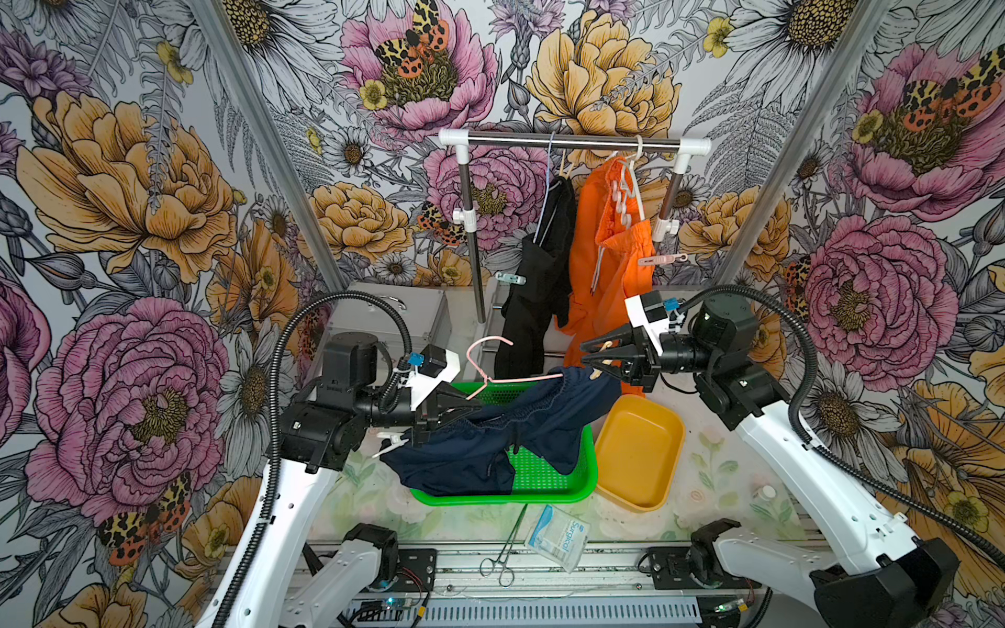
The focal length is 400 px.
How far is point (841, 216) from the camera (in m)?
0.814
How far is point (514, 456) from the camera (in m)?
0.895
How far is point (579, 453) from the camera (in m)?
0.855
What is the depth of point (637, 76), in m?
0.828
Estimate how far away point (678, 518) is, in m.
0.817
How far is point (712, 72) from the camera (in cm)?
82.0
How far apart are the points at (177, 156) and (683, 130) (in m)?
0.997
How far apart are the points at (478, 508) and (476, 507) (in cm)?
0.5
